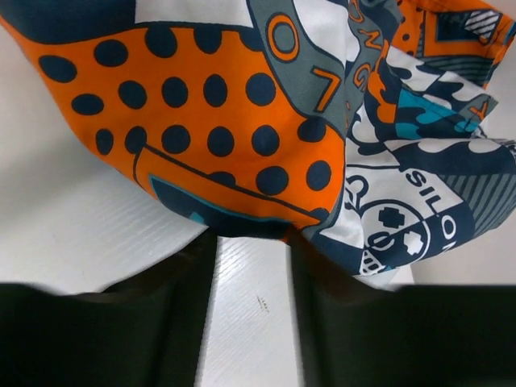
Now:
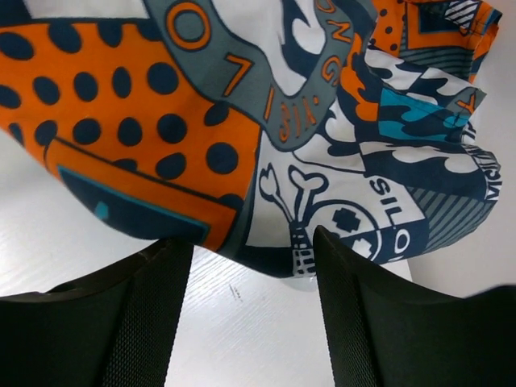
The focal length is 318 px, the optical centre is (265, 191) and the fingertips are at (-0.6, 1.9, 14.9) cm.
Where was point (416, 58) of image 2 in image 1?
[432, 65]
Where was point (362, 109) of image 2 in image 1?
[382, 110]
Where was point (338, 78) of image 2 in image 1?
[366, 83]
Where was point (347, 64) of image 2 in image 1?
[374, 69]
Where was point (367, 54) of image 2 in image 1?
[388, 55]
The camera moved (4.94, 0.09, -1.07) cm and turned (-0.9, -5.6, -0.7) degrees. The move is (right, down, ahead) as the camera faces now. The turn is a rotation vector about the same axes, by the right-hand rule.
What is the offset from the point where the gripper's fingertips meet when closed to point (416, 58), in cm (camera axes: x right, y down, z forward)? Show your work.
Same point in image 1: (432, 65)
Lens distortion: small
Without the rotation = (432, 65) rotated by (0.9, 5.6, 0.7) degrees = (477, 54)
Parallax in x = 477 - 416 = 61 px
Pixels from centre = 477 - 265 = 212 px
Depth = (focal length * move right - pixels from centre * move ahead) / parallax = (318 * 4.94 - 212 * (-1.07)) / 61 = (1570.92 - (-226.84)) / 61 = 1797.76 / 61 = 29.5 cm
Right of the camera ~ 14.2 cm
Down from the camera ~ -12.5 cm
From the fingertips = (right, down, depth) - fingertips = (14.2, -12.5, 29.5) - (-0.6, 1.9, 14.9) = (14.8, -14.4, 14.6) cm
Would closing now pinch that exact spot? no
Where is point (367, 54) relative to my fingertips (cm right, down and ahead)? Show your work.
Same point in image 1: (388, 55)
Lens distortion: small
Without the rotation = (388, 55) rotated by (0.9, 5.6, 0.7) degrees = (428, 45)
Parallax in x = 428 - 367 = 61 px
Pixels from centre = 428 - 265 = 163 px
Depth = (focal length * move right - pixels from centre * move ahead) / parallax = (318 * 4.94 - 163 * (-1.07)) / 61 = (1570.92 - (-174.41)) / 61 = 1745.33 / 61 = 28.6 cm
Right of the camera ~ 9.3 cm
Down from the camera ~ -12.4 cm
From the fingertips = (right, down, depth) - fingertips = (9.3, -12.4, 28.6) - (-0.6, 1.9, 14.9) = (9.9, -14.3, 13.7) cm
Would closing now pinch that exact spot? no
